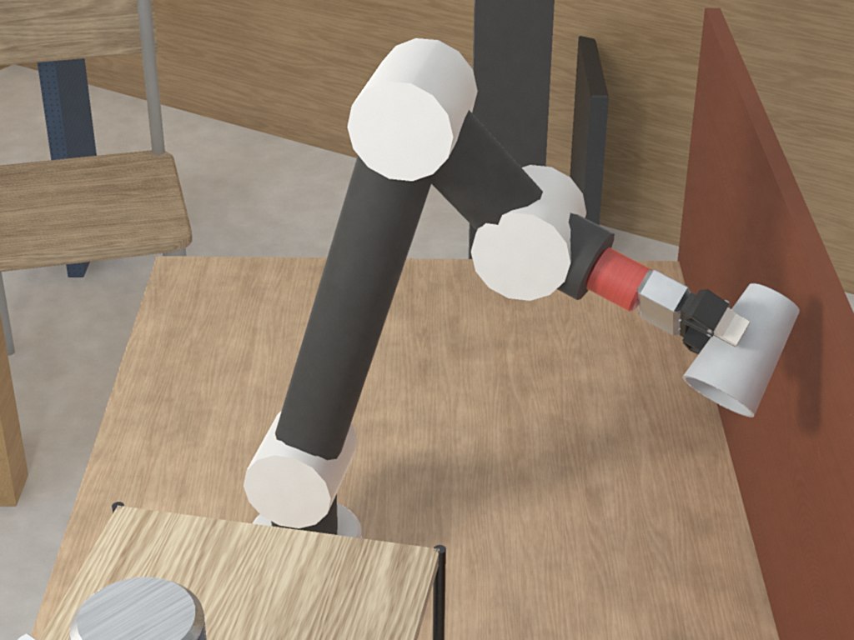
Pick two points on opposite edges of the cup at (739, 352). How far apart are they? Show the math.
True span ≈ 11.8 cm
Endpoints: (715, 401), (772, 289)
Span in pixels = √((772 − 715)² + (401 − 289)²) = 126 px
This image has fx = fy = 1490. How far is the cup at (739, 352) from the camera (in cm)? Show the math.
Distance = focal length × true span ÷ span in pixels = 1490 × 11.8 ÷ 126 = 139.5 cm
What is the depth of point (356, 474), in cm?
170.9
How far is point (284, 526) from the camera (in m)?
1.531
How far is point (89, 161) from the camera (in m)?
3.195
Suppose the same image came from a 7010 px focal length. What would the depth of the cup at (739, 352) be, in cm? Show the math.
Distance = focal length × true span ÷ span in pixels = 7010 × 11.8 ÷ 126 = 656.5 cm
